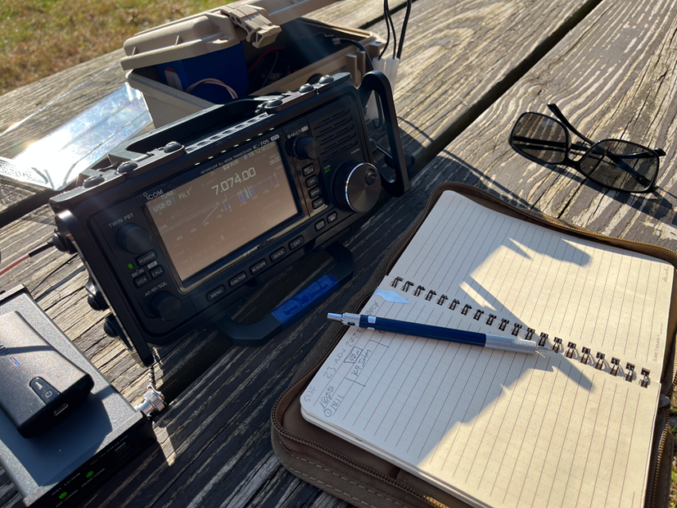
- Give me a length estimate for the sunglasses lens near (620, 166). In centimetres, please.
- Approximately 6.0 cm.
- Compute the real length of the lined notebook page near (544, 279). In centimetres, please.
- Approximately 17.0 cm.
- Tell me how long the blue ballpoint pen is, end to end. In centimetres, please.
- Approximately 13.1 cm.
